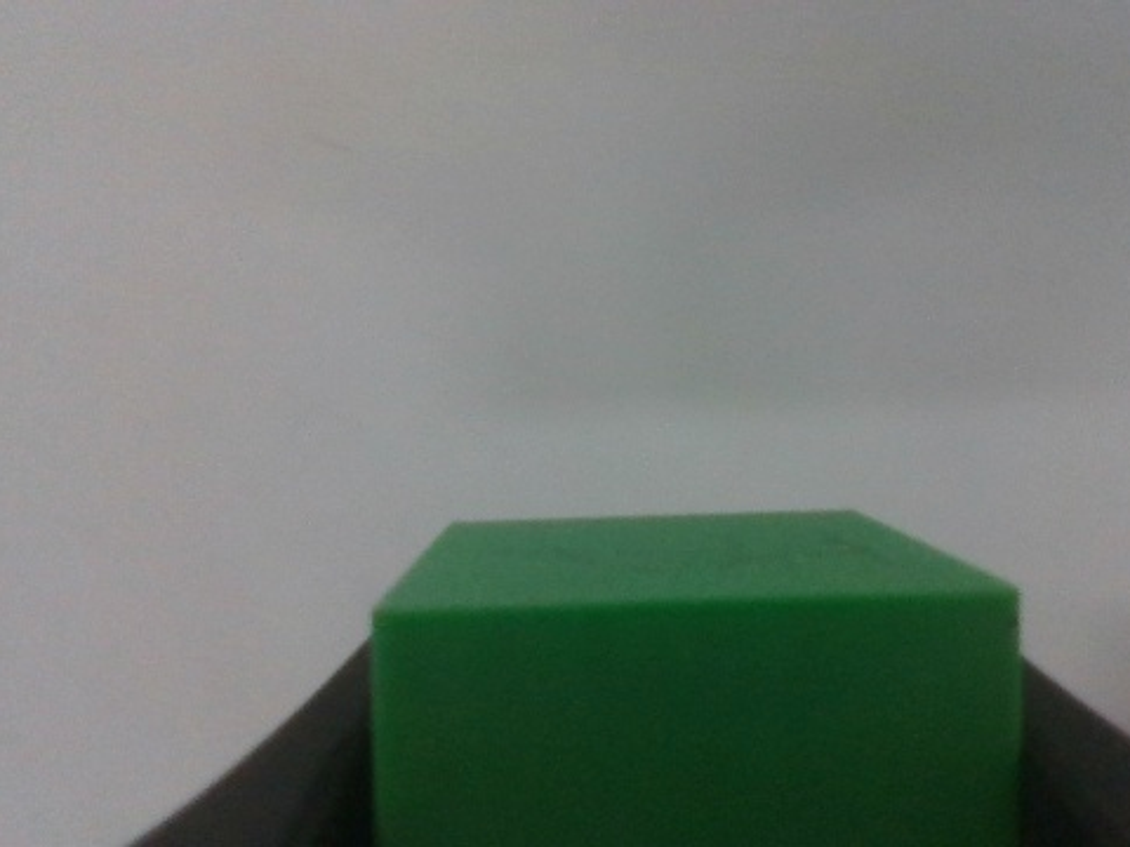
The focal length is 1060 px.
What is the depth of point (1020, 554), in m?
0.213
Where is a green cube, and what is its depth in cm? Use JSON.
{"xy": [709, 681], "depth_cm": 8.9}
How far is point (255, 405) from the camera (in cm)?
20.1
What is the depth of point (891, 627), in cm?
9.4
